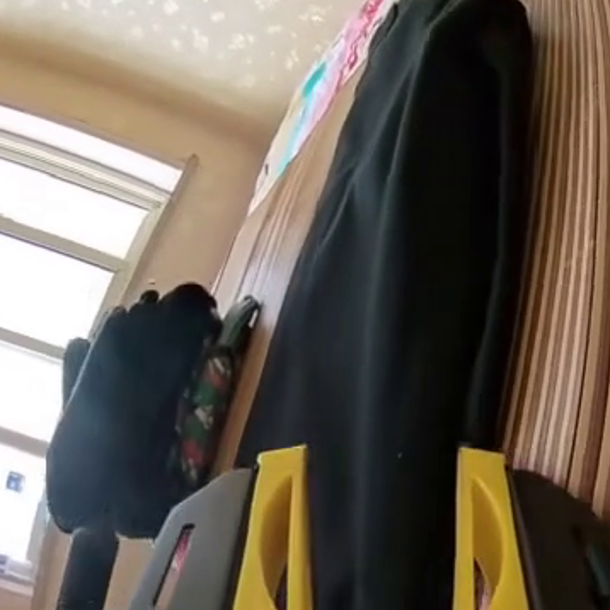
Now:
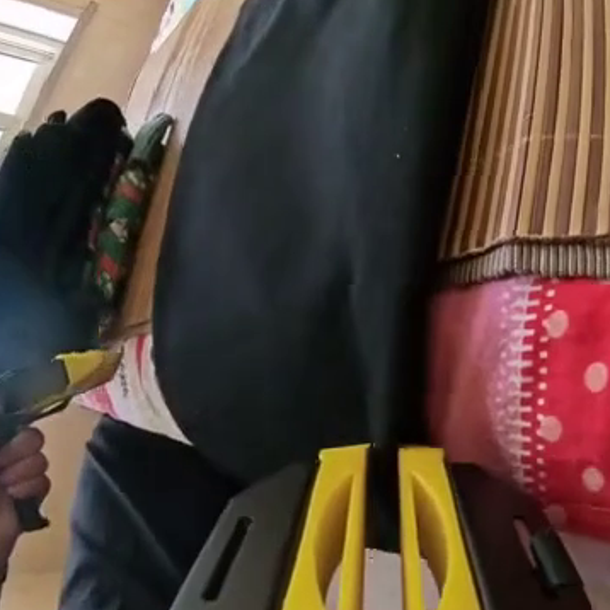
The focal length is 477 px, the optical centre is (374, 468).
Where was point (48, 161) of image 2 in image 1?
[141, 337]
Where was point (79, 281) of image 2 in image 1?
[165, 464]
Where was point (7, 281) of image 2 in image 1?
[103, 445]
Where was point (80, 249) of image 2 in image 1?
[168, 431]
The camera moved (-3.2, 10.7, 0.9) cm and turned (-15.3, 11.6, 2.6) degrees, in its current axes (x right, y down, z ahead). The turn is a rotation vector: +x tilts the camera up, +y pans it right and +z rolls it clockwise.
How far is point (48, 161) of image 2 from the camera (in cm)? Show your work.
In image 1: (141, 337)
Lens distortion: too large to triangulate
Estimated depth ≈ 54.0 cm
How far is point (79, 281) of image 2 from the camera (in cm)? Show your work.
In image 1: (165, 464)
Lens distortion: too large to triangulate
Estimated depth ≈ 61.1 cm
